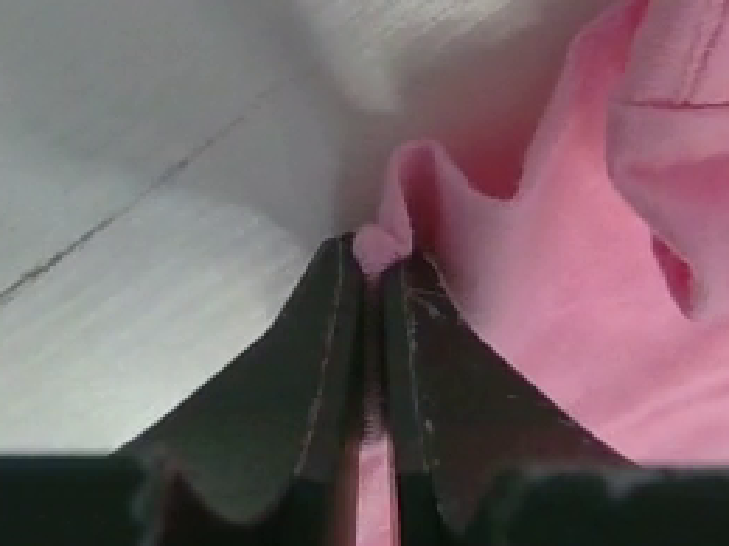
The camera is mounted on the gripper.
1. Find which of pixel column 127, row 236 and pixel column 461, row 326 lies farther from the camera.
pixel column 127, row 236
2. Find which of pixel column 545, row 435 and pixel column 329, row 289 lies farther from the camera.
pixel column 329, row 289
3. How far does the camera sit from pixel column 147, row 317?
15.7 cm
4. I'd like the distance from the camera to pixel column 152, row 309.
15.6 cm
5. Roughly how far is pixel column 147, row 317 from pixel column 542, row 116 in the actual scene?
6.2 cm
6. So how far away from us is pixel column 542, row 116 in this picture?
14.4 cm
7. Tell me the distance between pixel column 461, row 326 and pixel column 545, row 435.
2.7 cm
